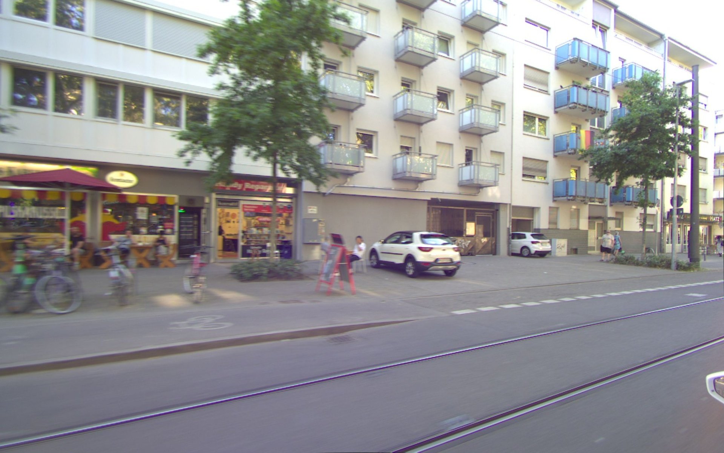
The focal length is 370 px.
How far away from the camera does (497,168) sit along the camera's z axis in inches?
852

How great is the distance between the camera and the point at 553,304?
7.87 meters

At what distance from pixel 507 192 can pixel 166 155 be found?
17640mm

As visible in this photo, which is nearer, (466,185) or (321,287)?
(321,287)

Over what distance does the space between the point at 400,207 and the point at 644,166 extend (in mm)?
11804

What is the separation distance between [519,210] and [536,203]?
4.28 ft

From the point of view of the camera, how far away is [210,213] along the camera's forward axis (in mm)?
15066

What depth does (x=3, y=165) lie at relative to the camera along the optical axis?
1214 cm

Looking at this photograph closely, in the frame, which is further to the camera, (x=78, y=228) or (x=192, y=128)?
(x=78, y=228)

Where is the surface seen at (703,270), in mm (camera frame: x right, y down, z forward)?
(15064, 1759, 16490)

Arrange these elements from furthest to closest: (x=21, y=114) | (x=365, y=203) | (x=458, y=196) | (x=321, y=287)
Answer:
(x=458, y=196) > (x=365, y=203) > (x=21, y=114) > (x=321, y=287)

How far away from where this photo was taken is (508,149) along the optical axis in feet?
71.6

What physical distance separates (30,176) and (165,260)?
4.33 meters

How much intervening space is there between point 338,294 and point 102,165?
1078 centimetres

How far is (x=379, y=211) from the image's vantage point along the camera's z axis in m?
18.0

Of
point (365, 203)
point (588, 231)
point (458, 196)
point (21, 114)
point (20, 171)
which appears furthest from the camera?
point (588, 231)

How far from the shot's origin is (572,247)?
83.6ft

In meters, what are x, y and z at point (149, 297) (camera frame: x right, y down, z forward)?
(-4.24, 1.28, 7.31)

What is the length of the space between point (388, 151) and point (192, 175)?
343 inches

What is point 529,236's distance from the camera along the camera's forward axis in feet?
71.1

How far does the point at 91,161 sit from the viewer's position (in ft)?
43.5

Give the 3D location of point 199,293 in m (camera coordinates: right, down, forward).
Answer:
(-3.26, 1.21, 7.33)
